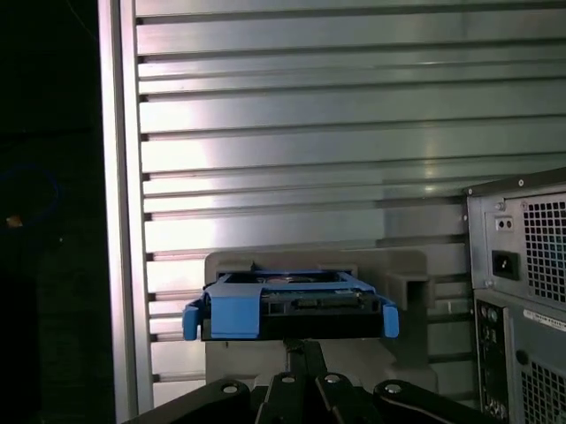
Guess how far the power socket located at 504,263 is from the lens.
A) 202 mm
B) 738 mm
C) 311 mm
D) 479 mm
C)
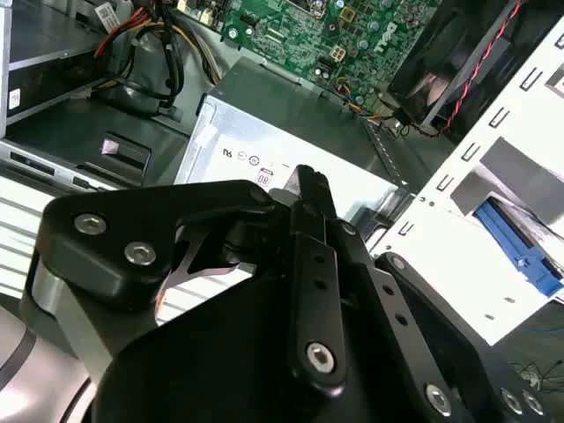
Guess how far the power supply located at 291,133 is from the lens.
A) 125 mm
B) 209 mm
B)
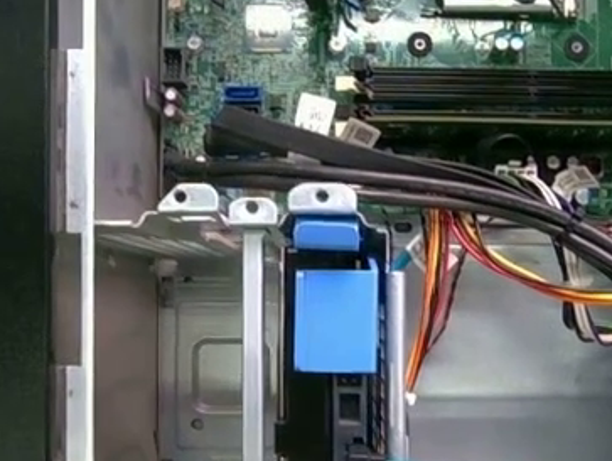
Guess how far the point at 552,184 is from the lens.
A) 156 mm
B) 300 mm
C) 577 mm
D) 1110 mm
B)
